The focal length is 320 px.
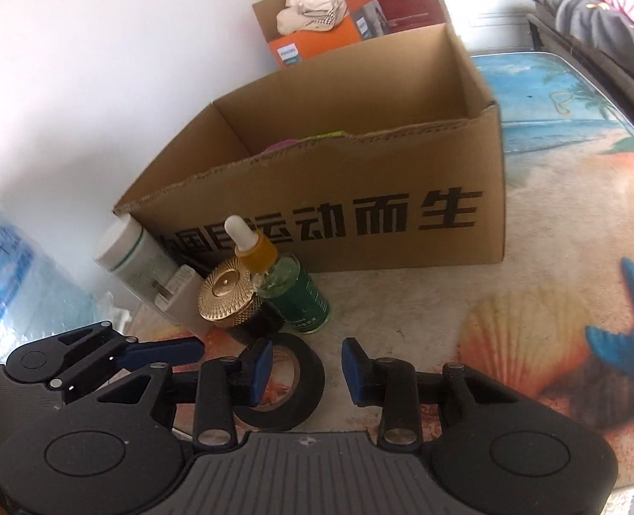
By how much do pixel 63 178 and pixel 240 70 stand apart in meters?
0.852

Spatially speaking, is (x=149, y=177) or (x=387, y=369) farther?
(x=149, y=177)

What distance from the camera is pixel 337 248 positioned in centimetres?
20.8

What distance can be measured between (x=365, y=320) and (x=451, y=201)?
0.091 meters

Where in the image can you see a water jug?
[20,277]

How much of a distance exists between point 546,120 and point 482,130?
9.08 inches

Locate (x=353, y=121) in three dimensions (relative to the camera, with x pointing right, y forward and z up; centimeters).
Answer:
(4.2, 34.0, 15.5)

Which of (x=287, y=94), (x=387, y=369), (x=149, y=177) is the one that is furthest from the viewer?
(x=287, y=94)

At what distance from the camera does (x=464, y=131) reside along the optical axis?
116mm

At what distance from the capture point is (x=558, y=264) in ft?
0.521

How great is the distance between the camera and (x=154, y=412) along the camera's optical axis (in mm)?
62

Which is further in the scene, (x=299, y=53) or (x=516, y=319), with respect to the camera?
(x=299, y=53)

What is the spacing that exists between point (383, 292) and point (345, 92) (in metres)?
0.230

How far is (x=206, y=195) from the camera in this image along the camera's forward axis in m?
0.193

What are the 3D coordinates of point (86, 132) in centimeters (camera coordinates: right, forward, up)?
(-61.7, 64.8, 34.6)

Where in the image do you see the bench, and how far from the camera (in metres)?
(523, 286), 0.163 metres

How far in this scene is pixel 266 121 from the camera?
368 millimetres

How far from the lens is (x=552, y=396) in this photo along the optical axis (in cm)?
11.7

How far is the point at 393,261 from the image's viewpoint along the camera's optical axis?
206 mm
